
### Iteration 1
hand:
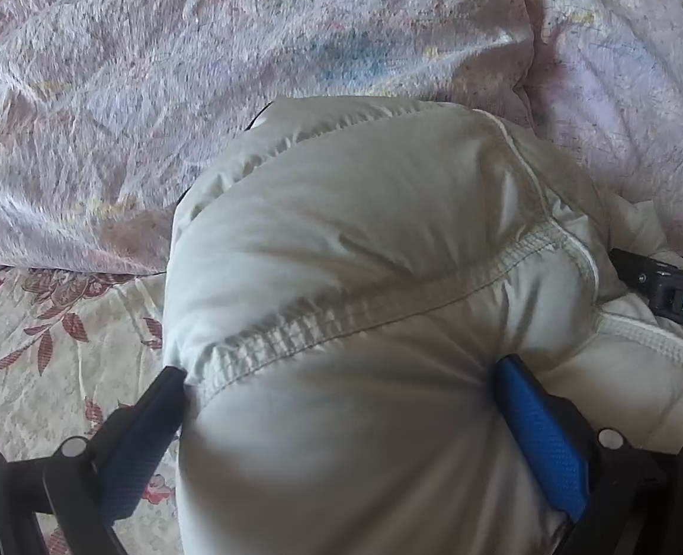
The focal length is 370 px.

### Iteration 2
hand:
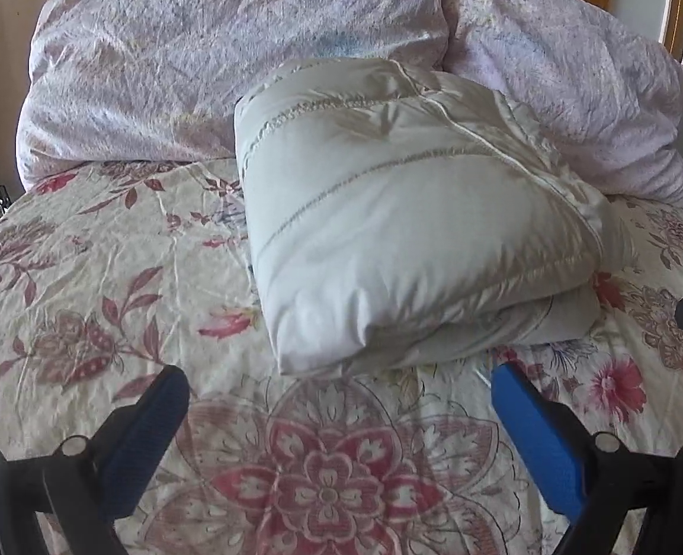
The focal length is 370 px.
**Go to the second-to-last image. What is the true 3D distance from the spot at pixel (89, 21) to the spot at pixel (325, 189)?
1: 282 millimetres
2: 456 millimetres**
1

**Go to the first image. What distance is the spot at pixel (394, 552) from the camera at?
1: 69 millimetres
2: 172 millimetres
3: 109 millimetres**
1

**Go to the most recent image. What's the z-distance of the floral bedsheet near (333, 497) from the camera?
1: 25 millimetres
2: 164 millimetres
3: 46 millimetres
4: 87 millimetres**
2

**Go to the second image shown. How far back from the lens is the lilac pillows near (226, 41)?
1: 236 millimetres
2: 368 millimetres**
2

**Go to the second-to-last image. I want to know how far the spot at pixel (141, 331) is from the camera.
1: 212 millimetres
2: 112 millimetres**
1

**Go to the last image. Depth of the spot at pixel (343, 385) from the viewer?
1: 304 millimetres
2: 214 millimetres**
2

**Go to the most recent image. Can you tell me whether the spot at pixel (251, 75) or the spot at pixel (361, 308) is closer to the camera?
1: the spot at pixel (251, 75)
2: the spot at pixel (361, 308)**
2

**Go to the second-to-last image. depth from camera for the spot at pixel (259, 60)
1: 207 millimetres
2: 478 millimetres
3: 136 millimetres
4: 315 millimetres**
1

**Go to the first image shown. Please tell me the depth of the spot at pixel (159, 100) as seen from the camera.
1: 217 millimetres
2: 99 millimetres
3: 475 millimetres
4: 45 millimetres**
1

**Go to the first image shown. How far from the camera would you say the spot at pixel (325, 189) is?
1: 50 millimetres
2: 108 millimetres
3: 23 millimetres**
2

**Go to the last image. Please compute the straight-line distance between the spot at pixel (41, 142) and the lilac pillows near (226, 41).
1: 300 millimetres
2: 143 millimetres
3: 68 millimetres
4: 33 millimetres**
1

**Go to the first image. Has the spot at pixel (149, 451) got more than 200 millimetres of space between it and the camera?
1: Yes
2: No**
2

